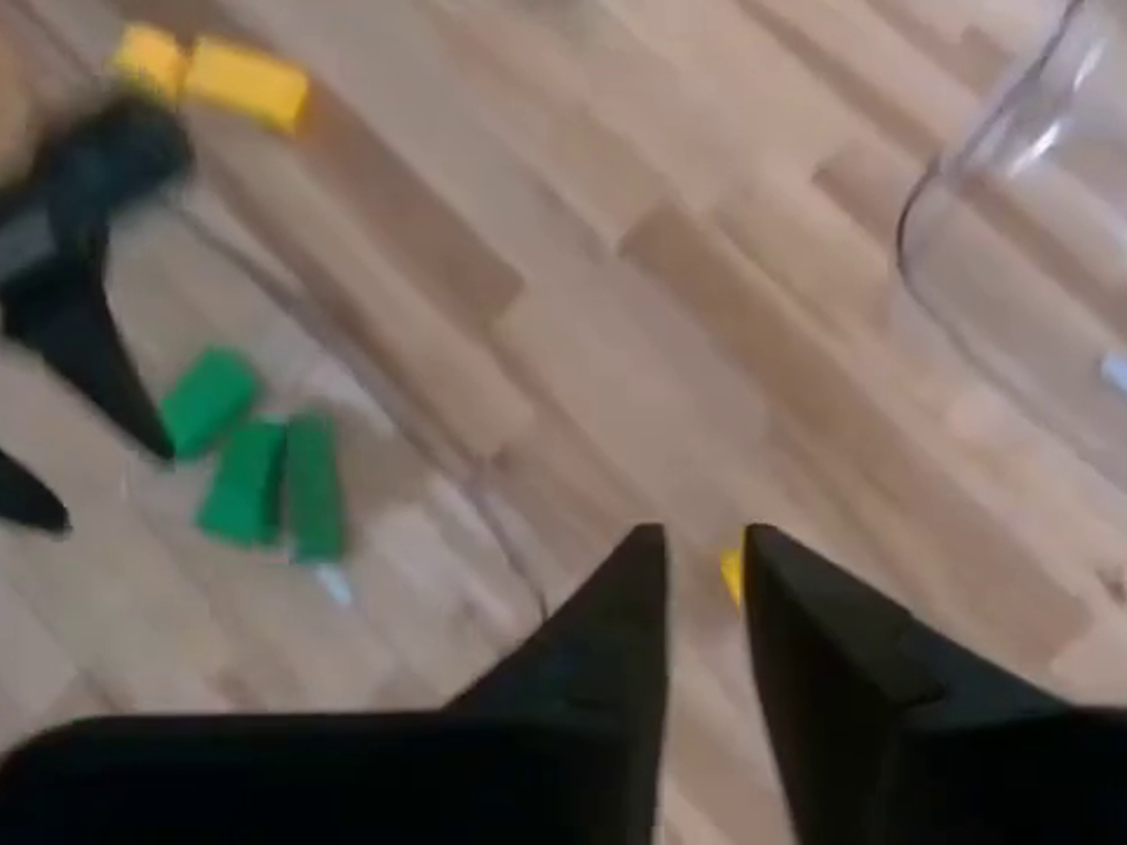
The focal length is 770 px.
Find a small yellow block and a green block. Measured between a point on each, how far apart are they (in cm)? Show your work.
Small yellow block: at (243, 80), depth ≈ 40.7 cm
Green block: at (212, 397), depth ≈ 39.2 cm
Gap in the image plane ≈ 17.1 cm
Depth gap = 40.7 - 39.2 = 1.5 cm
Total distance = √(gap in the image plane² + depth gap²) = √(17.1² + 1.5²) = 17.2 cm
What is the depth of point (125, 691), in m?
0.400
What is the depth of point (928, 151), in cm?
37.7
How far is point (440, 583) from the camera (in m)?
0.387
